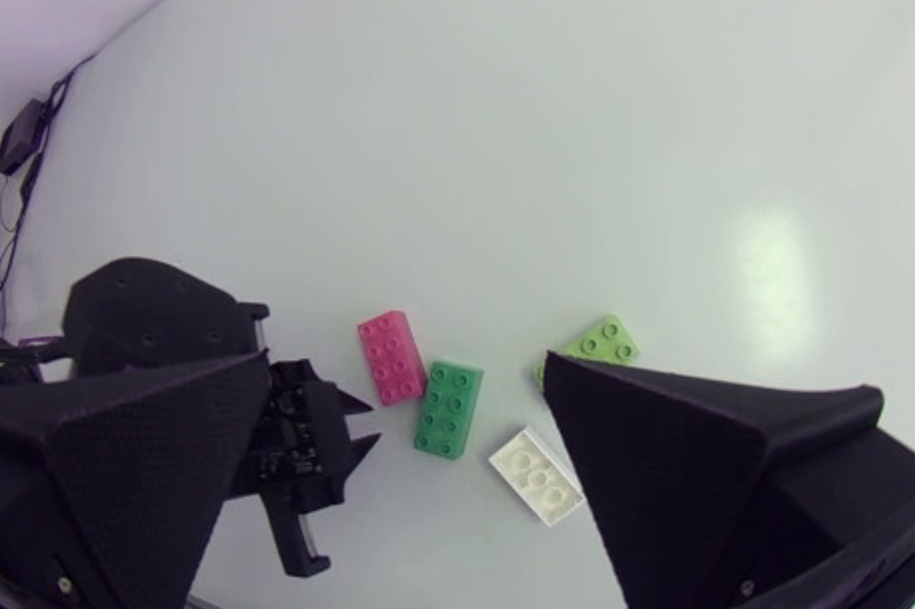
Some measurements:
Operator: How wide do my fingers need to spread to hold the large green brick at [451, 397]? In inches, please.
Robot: 1.3
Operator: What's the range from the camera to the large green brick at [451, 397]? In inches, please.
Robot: 11.2
